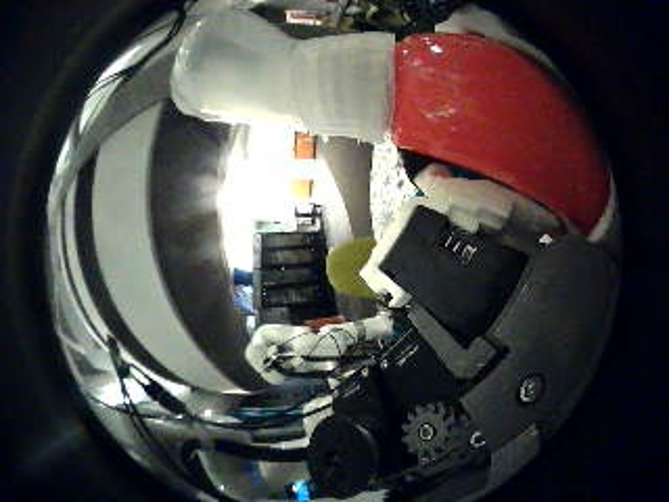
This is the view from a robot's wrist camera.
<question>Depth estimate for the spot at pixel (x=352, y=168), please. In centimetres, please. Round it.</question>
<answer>237</answer>
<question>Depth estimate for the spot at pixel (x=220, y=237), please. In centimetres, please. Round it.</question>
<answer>243</answer>
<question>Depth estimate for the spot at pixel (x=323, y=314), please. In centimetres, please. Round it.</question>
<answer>365</answer>
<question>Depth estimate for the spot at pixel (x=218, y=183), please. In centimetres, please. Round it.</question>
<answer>213</answer>
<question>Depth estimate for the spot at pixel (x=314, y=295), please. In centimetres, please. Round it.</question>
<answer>377</answer>
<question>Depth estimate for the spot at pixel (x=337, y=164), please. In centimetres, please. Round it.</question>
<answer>291</answer>
